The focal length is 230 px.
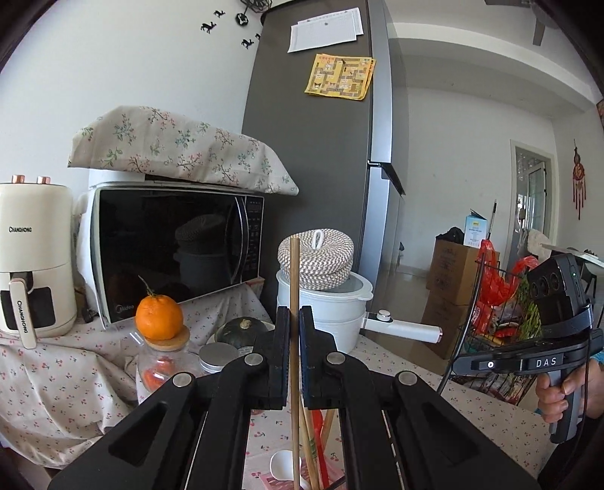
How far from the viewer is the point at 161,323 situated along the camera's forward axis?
0.30m

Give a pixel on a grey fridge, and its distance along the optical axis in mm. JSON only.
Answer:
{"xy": [313, 158], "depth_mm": 742}

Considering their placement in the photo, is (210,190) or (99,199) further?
(210,190)

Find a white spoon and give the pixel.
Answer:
(284,464)

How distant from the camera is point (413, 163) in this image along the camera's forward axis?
256.0cm

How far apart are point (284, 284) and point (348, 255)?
0.502 ft

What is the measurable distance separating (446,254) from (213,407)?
4.273 ft

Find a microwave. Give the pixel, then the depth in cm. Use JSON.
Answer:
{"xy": [177, 249], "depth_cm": 44.2}

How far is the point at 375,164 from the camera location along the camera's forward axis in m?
0.65

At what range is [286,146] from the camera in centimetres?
78.7

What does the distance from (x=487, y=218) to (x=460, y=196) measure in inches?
18.90

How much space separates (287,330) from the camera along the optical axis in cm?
9.9

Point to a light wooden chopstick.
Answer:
[295,271]

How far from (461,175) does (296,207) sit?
106.85 inches

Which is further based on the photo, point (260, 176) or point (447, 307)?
point (447, 307)

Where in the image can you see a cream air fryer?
[34,260]

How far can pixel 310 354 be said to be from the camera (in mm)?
83

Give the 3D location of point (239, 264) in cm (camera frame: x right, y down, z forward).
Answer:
(-14.9, 2.7, 61.1)

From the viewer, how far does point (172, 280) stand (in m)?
0.44

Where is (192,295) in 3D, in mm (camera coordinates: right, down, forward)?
(-239, 95, 496)

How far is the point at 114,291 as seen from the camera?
319 millimetres

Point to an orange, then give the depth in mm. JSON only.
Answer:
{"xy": [159, 317], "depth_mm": 296}

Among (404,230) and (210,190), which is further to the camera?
(404,230)
